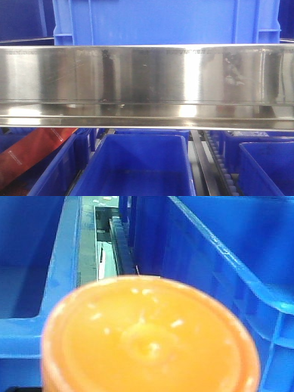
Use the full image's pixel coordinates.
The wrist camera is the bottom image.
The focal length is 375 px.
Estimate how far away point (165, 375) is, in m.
0.076
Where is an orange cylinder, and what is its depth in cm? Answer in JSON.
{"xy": [149, 357], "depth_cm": 7.9}
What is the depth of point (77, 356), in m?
0.077
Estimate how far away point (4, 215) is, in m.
0.618
